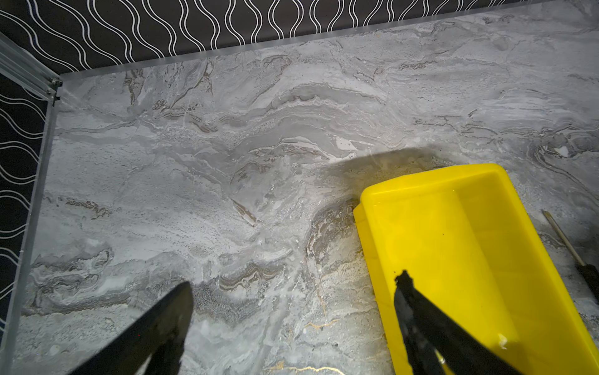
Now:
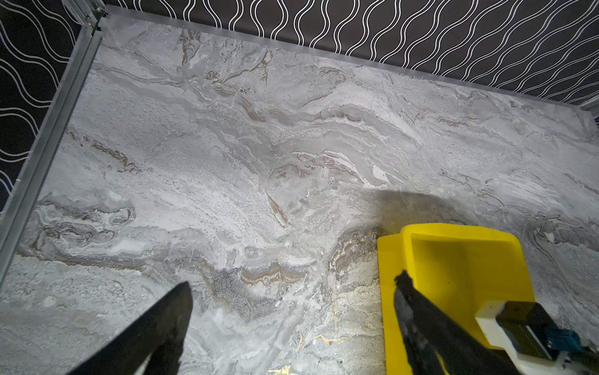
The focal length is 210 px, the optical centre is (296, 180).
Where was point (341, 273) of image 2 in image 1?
[320, 255]
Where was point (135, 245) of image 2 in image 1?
[118, 281]
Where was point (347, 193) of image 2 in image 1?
[313, 174]
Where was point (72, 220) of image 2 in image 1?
[61, 273]
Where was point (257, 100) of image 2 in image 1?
[206, 113]
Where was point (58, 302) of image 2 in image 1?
[61, 348]
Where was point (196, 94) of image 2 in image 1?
[148, 127]
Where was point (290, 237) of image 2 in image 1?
[262, 235]
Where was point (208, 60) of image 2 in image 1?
[154, 91]
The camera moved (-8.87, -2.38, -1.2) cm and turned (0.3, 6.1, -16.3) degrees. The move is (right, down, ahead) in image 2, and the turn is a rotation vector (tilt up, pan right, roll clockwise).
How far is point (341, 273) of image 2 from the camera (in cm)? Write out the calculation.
In image 1: (320, 255)
Lens distortion: small
With the camera's turn undone = (320, 255) rotated by (-0.3, -6.1, 16.3) degrees = (276, 257)
Shift in x = 276 - 341 = -65 px
Pixels from centre = 276 - 296 = -20 px
Depth = (focal length * move right - pixels from centre * move ahead) / shift = (210 * (-8.87) - (-20) * (-1.2)) / (-65) = (-1862.7 - 24) / (-65) = -1886.7 / (-65) = 29.0 cm
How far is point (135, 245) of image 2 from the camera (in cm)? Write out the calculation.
In image 1: (118, 281)
Lens distortion: small
With the camera's turn undone = (118, 281) rotated by (-0.3, -6.1, 16.3) degrees = (50, 230)
Shift in x = 50 - 135 = -85 px
Pixels from centre = 50 - 296 = -246 px
Depth = (focal length * move right - pixels from centre * move ahead) / shift = (210 * (-8.87) - (-246) * (-1.2)) / (-85) = (-1862.7 - 295.2) / (-85) = -2157.9 / (-85) = 25.4 cm
